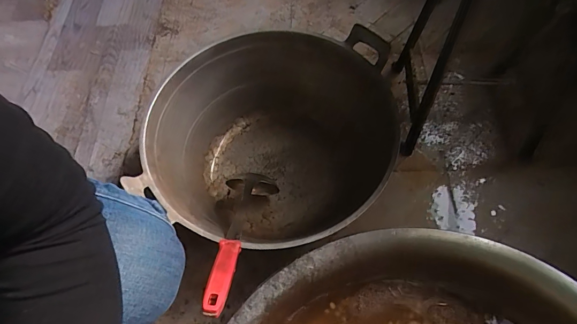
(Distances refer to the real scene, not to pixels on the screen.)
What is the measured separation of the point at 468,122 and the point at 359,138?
0.223m

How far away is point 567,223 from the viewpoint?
2.039 ft

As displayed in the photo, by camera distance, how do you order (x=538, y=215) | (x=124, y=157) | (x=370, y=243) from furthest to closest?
(x=124, y=157), (x=538, y=215), (x=370, y=243)

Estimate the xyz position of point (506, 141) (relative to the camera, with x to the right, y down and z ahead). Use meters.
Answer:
(0.413, -0.039, 0.689)

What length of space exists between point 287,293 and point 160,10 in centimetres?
85.7

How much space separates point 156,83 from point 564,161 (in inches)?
33.19

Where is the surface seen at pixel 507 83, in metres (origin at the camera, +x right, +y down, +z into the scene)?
(0.422, -0.152, 0.699)

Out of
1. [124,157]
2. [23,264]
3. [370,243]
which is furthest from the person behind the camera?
[124,157]

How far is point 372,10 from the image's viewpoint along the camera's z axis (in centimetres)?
90.4

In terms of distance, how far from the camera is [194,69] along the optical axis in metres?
0.631

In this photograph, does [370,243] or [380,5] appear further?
[380,5]

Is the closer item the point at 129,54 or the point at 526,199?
the point at 526,199

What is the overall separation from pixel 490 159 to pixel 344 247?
15.15 inches

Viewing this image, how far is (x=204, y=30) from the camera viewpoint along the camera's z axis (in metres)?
0.945

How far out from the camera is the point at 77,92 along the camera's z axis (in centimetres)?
86.6

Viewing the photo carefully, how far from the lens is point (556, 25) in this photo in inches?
11.95

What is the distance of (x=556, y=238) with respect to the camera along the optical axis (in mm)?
623

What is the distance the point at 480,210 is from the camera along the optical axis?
66.1cm

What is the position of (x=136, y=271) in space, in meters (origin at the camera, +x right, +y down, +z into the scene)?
(-0.138, 0.100, 0.331)

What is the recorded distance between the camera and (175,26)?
3.099 ft

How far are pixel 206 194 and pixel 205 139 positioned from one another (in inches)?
4.36

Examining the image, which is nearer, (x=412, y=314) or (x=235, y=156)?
(x=412, y=314)

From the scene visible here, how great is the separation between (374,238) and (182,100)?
1.315 ft
